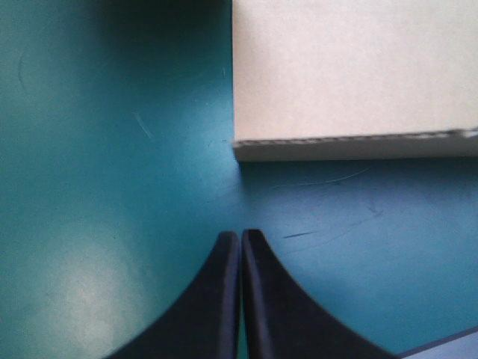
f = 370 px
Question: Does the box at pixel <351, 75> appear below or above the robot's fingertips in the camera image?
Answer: In the camera image, the box at pixel <351, 75> is above the robot's fingertips.

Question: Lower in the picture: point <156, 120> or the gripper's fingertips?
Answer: In the picture, the gripper's fingertips appear lower than point <156, 120>.

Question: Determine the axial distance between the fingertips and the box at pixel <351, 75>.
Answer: 8.7 centimeters more.

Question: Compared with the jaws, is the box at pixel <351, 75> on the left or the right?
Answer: For the box at pixel <351, 75>, it's right.

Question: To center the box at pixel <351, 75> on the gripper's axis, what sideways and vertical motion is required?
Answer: You'd move 5.7 centimeters to the right and 4.6 centimeters up.

